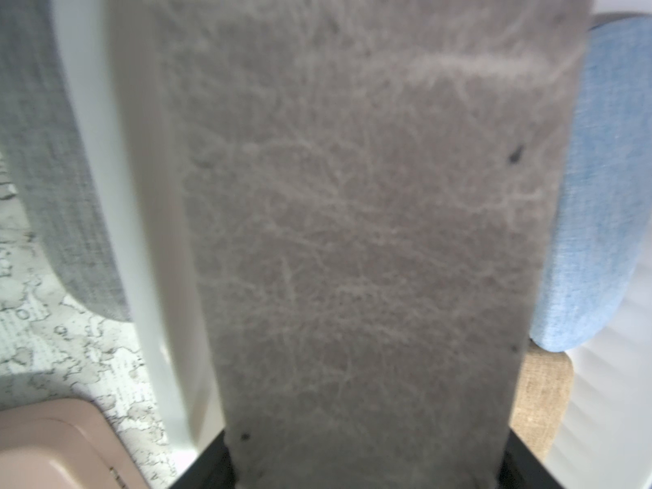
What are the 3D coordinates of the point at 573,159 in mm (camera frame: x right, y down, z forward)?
(102, -33, 101)

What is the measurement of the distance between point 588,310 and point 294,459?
16.2cm

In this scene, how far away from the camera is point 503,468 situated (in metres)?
0.06

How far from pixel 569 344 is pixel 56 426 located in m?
0.28

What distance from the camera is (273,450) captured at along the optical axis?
0.06 metres

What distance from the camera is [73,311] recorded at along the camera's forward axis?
5.74 inches

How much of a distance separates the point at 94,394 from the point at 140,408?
2.3cm

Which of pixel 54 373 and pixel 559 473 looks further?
pixel 559 473

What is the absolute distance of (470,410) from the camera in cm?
5.4

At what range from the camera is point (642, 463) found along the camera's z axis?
0.449 feet

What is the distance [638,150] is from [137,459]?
1.002 feet

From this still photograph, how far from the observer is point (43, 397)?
0.16 m

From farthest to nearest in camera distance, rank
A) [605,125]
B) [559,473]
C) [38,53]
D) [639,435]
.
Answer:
[559,473]
[639,435]
[605,125]
[38,53]

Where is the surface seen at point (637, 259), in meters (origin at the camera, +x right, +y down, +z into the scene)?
(0.165, 0.007, 0.125)

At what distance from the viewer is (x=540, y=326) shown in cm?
13.6

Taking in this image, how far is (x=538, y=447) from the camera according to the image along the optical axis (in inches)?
6.84

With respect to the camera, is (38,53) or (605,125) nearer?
(38,53)
